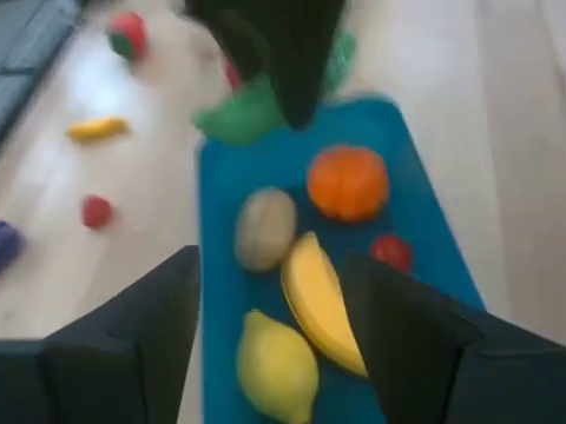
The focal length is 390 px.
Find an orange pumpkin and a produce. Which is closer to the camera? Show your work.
Orange pumpkin: at (348, 184), depth ≈ 24.1 cm
Produce: at (277, 371), depth ≈ 19.8 cm
Comparison: 19.8 < 24.1
Closer: produce
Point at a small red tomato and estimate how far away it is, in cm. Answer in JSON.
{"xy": [390, 249], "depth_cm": 23.6}
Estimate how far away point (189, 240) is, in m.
0.306
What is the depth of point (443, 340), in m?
0.063
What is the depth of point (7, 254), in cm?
33.5
